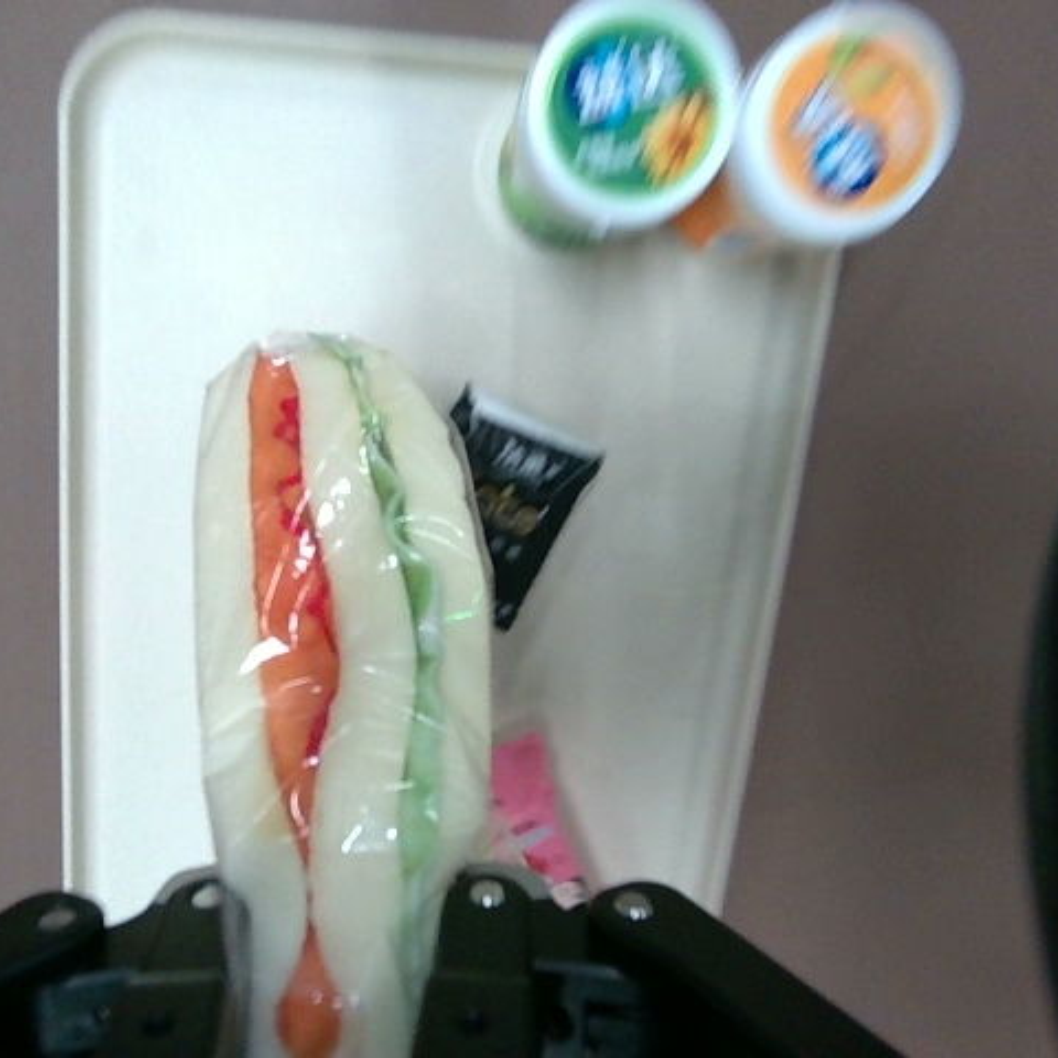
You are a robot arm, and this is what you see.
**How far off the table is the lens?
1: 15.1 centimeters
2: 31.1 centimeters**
2

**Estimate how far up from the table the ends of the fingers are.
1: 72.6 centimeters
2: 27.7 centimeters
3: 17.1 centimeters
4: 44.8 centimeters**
3

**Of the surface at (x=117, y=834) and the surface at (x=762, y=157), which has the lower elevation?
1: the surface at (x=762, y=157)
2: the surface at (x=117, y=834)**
2

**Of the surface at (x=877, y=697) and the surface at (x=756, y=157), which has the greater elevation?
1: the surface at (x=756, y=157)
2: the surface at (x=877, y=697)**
1

